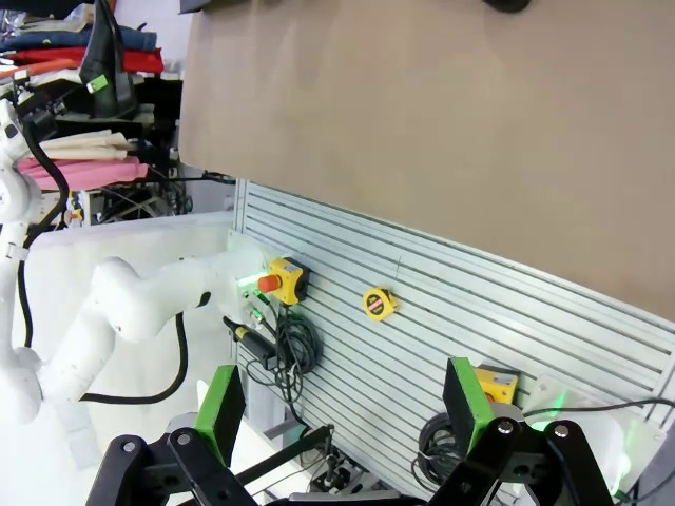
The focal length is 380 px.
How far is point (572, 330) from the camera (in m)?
0.471
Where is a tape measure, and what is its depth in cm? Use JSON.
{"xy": [378, 300], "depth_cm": 69.8}
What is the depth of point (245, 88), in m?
0.665
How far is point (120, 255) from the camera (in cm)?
166.6
